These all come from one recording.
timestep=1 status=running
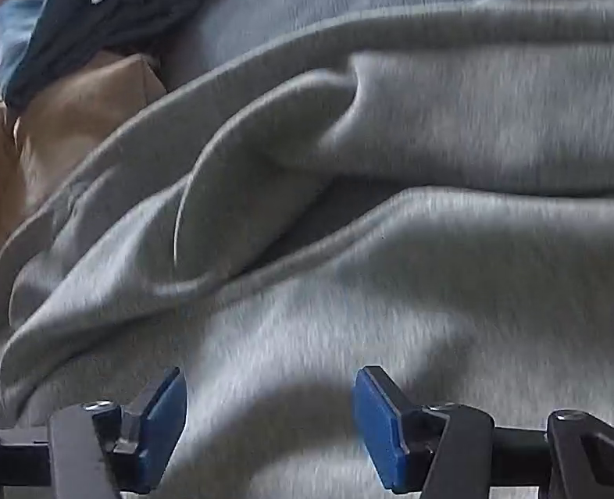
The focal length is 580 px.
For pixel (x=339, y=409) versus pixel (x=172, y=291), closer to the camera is pixel (x=339, y=409).
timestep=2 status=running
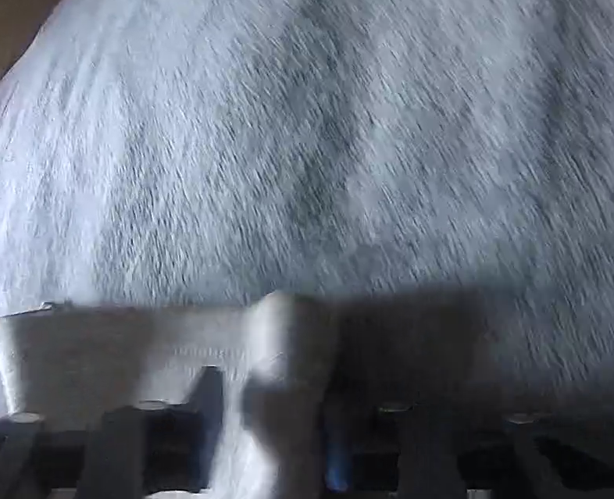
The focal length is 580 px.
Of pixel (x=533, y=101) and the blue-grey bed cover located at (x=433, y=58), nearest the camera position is pixel (x=533, y=101).
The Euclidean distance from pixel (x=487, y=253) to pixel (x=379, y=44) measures 9 centimetres.
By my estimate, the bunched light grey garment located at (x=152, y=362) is 17 centimetres from the camera.
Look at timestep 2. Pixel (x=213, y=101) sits 24 centimetres from the camera.
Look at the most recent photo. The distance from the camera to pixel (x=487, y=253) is 13 centimetres.
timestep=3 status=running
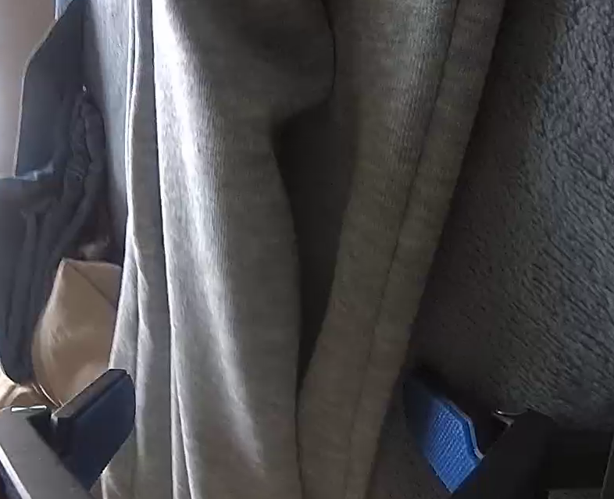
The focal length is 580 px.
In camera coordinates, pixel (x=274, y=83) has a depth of 14 centimetres.
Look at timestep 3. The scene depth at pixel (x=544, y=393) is 11 centimetres.
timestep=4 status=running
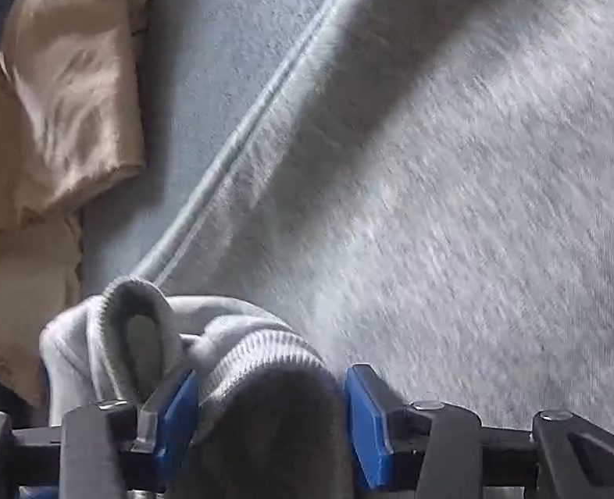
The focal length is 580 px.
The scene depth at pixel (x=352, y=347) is 18 centimetres.
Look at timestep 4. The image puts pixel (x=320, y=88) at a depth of 17 centimetres.
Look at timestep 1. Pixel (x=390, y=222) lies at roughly 26 centimetres from the camera.
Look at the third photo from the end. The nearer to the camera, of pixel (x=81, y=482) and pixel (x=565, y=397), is pixel (x=81, y=482).
